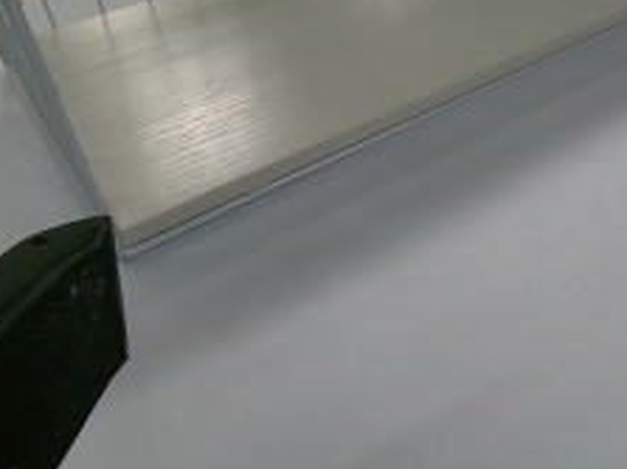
Operator: how far apart the point at (513,299) and the point at (201,167)
A) 73 millimetres
B) 126 millimetres
Robot: B)
Operator: Report the point-to-point distance between the point at (597,282) and the point at (423,15).
A) 91 millimetres
B) 168 millimetres
Robot: B)
Operator: Determine whether the point at (423,15) is located at a distance greater than 180 millimetres from the camera.
A) No
B) Yes
Robot: B)
Operator: Depth of the point at (513,299) from the viewer?
A) 52 millimetres
B) 415 millimetres
C) 104 millimetres
D) 208 millimetres
Robot: D)
Operator: distance camera the point at (462,344)
A) 197 millimetres
B) 110 millimetres
Robot: A)
